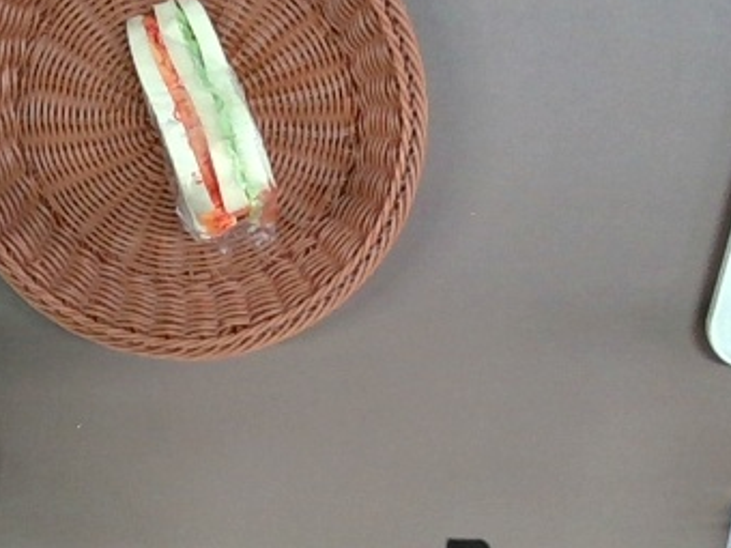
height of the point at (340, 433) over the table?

0 in

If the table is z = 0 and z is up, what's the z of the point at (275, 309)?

2 in

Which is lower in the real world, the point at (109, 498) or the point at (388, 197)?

the point at (109, 498)

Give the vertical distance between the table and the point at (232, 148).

4 in

